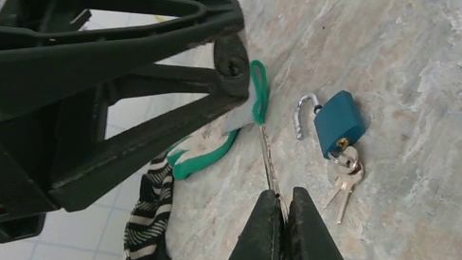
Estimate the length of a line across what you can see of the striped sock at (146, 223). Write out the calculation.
True size ≈ 4.8 cm
Edge pixels: (127, 223), (167, 224)
Apparent size = sqrt((167 - 127)^2 + (224 - 223)^2) = 40 px
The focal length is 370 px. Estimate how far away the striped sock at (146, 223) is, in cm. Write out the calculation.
Distance = focal length * true size / apparent size = 370 * 4.8 / 40 = 44.4 cm
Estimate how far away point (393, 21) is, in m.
0.270
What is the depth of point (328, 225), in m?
0.245
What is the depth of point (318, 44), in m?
0.343
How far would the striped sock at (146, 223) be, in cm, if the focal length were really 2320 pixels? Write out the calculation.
Distance = focal length * true size / apparent size = 2320 * 4.8 / 40 = 278.4 cm
